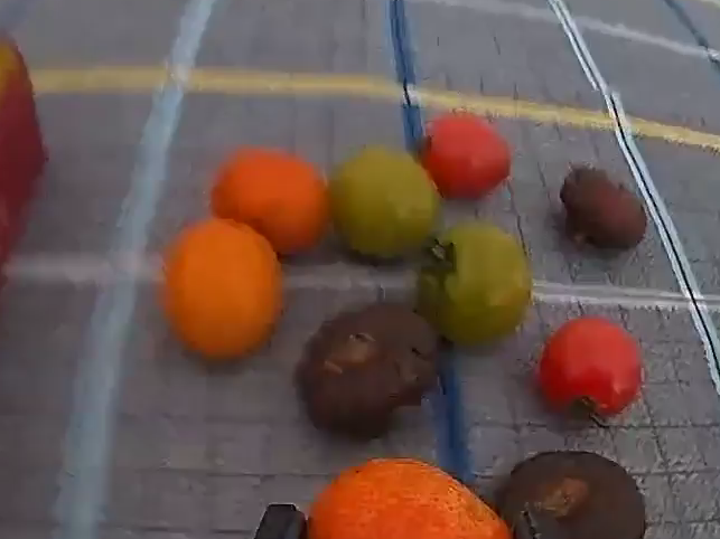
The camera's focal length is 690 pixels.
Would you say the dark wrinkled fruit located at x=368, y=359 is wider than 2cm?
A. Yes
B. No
A

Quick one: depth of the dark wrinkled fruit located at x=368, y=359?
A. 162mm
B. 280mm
A

